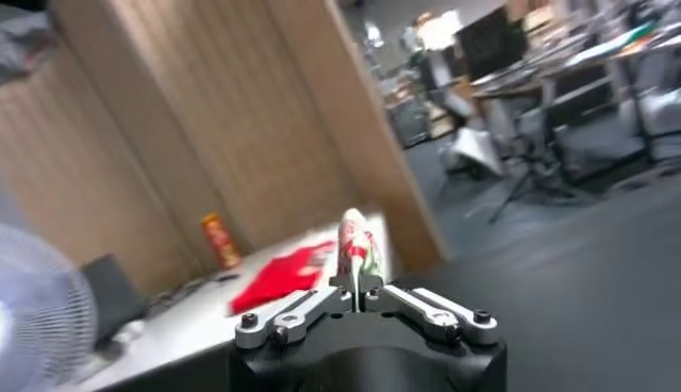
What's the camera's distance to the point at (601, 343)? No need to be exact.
0.4 m.
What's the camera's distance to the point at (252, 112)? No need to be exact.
1.4 m.
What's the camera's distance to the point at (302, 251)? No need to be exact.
1.0 m.
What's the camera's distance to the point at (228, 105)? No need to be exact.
1.3 m.
